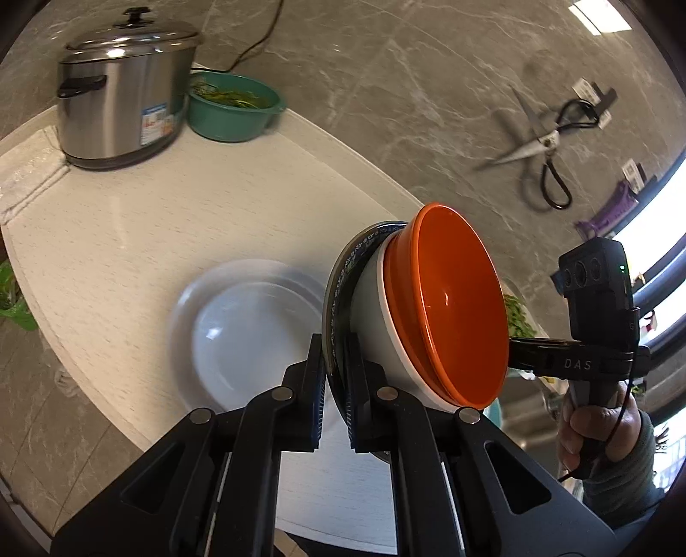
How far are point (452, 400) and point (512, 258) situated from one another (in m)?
0.709

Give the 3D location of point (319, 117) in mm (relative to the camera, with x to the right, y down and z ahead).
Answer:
(-32, -409, 561)

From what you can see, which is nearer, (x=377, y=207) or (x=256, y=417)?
(x=256, y=417)

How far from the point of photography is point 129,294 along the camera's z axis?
0.866 ft

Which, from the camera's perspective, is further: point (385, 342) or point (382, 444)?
point (385, 342)

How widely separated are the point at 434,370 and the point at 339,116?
62.7 cm

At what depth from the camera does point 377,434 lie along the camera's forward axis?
2.62 inches

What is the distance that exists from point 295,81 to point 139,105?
0.394 m

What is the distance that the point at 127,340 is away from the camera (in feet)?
0.781

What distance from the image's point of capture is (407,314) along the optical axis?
9.9 cm

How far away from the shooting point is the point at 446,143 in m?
0.501

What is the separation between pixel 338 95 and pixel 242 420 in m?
0.655

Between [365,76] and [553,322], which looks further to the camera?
[553,322]

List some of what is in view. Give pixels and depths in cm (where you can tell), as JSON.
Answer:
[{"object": "steel cooker", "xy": [120, 81]}, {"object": "orange bowl", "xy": [450, 309], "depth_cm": 16.7}, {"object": "cloth", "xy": [25, 171]}, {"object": "dark patterned plate", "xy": [338, 282]}, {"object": "white bowl", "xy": [377, 334], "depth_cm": 10.4}]

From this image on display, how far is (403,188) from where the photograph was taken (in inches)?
24.25

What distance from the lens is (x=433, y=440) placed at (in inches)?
2.17

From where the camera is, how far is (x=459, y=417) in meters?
0.064

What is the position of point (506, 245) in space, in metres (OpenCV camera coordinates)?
(0.481, -0.101, 0.606)
